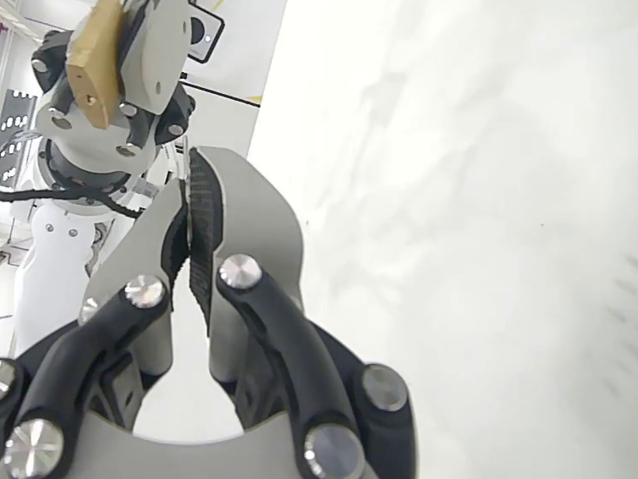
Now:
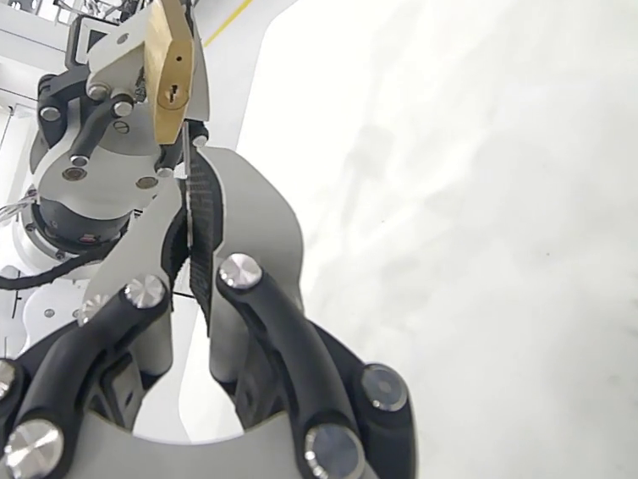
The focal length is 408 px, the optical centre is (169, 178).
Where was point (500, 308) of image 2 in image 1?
[480, 273]
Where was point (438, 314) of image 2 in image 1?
[425, 272]
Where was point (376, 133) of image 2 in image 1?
[392, 84]
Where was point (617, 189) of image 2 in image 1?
[606, 167]
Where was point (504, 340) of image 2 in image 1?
[479, 303]
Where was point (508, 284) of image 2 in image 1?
[490, 251]
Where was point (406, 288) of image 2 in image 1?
[401, 244]
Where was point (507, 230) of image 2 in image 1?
[497, 197]
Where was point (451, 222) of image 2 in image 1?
[449, 184]
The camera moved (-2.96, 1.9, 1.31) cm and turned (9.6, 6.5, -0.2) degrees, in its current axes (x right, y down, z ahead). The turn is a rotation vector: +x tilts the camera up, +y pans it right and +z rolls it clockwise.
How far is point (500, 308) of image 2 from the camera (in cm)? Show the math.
In image 1: (480, 273)
Lens distortion: too large to triangulate
Estimated depth: about 19.8 cm
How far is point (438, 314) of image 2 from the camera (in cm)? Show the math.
In image 1: (425, 272)
Lens distortion: small
Corrected for the turn = (425, 272) rotated by (-9.6, -6.5, 0.2) degrees = (375, 340)
Disparity in x = 375 - 438 = -63 px
Pixels from centre = 375 - 169 = 206 px
Depth = (focal length * move right - pixels from centre * move ahead) / disparity = (408 * (-2.96) - 206 * 1.31) / (-63) = (-1207.68 - 269.86) / (-63) = -1477.54 / (-63) = 23.5 cm
